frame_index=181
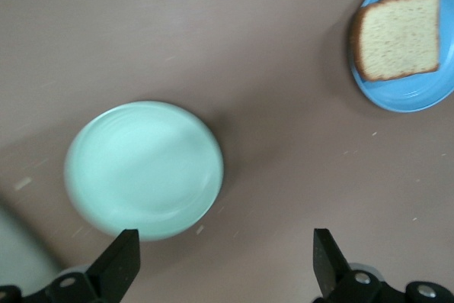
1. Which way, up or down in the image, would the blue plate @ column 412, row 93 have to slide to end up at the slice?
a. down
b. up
b.
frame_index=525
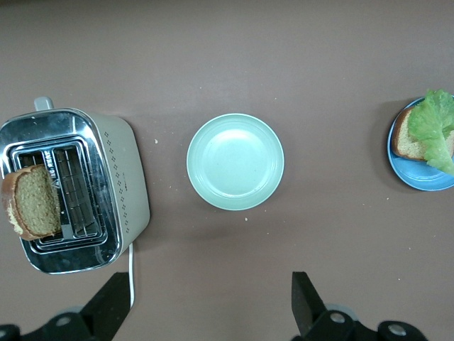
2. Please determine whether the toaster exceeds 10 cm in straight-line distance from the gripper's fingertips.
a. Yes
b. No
a.
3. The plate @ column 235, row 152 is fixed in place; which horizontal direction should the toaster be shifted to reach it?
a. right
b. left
a.
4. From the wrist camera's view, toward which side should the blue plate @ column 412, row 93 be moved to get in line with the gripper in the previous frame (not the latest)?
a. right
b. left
b.
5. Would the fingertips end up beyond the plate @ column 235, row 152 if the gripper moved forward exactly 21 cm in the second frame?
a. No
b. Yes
a.
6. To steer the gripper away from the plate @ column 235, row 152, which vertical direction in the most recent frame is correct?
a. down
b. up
a.
